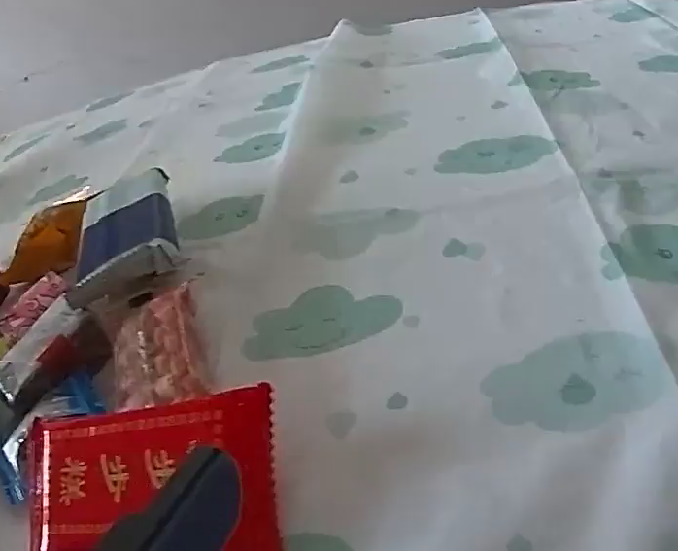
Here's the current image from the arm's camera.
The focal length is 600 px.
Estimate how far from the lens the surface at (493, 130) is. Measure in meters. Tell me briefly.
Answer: Estimated at 0.360 m.
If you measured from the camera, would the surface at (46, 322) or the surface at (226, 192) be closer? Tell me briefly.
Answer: Should be the surface at (46, 322).
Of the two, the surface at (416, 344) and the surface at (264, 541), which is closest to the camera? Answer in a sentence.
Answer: The surface at (264, 541) is closer.
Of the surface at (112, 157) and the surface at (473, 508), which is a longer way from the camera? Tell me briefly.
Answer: The surface at (112, 157), I'd say.
